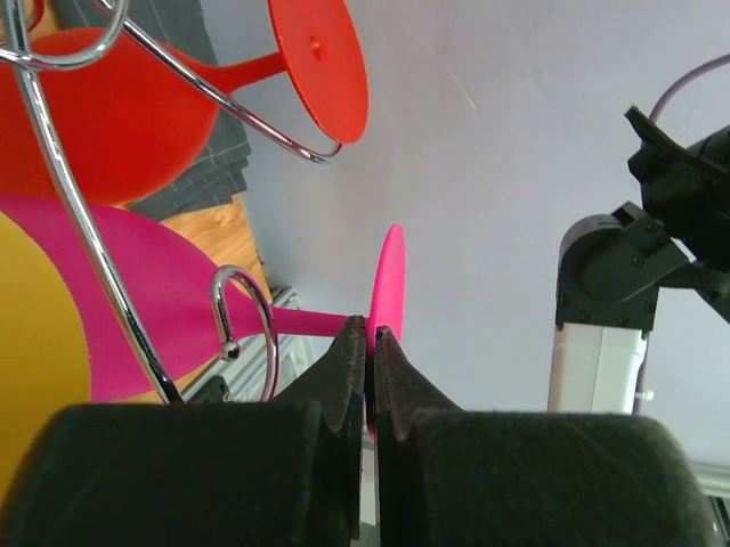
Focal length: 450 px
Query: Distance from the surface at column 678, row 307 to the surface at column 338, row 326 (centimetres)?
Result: 55.3
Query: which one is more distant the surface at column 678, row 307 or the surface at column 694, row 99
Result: surface at column 678, row 307
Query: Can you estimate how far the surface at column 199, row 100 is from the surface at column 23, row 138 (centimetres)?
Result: 7.8
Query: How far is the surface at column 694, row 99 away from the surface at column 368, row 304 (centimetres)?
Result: 49.0
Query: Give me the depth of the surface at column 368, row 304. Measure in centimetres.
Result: 72.8
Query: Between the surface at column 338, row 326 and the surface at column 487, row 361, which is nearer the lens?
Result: surface at column 338, row 326
